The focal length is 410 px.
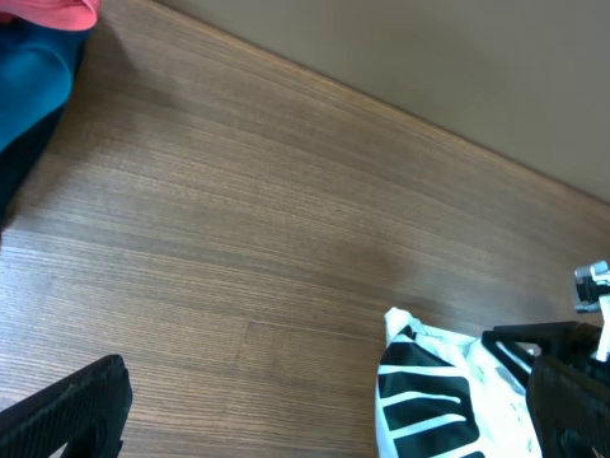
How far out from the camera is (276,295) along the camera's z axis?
0.403m

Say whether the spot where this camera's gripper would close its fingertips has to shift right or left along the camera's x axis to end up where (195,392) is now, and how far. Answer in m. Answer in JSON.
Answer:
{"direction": "left", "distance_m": 0.100}

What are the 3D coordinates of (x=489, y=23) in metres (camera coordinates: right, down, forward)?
(0.161, -0.179, 0.346)

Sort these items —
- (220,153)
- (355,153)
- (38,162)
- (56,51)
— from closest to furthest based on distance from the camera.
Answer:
(56,51)
(38,162)
(220,153)
(355,153)

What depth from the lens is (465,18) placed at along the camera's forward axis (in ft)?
1.143

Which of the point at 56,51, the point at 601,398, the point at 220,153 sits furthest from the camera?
the point at 220,153

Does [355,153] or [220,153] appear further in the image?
[355,153]

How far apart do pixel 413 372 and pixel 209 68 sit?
0.358 meters

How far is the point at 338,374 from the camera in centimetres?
40.7

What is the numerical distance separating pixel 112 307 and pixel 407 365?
0.857 feet

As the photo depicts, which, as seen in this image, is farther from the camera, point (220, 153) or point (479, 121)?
point (479, 121)

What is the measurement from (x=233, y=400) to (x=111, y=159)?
0.241 metres

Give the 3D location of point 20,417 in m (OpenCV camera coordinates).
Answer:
(-0.045, 0.030, 0.068)

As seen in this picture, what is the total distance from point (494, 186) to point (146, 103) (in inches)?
16.69

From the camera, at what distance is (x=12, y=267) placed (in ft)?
1.111

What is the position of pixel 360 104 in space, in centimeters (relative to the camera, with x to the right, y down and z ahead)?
(6.5, -14.5, 48.0)

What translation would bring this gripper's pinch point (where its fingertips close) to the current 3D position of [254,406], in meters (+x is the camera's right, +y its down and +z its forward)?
(-0.050, 0.127, 0.281)

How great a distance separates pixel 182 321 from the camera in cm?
37.1

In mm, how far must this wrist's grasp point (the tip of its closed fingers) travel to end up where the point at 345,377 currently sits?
336

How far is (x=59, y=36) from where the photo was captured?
282 millimetres

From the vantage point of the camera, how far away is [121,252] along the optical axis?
0.367 meters

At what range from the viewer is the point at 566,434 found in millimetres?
78

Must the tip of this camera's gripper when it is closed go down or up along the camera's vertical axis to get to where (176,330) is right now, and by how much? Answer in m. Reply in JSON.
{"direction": "down", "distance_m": 0.055}

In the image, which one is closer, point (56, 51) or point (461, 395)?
point (56, 51)

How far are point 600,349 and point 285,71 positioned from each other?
40.1cm

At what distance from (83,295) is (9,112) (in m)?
0.149

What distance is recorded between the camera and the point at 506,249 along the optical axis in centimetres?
51.2
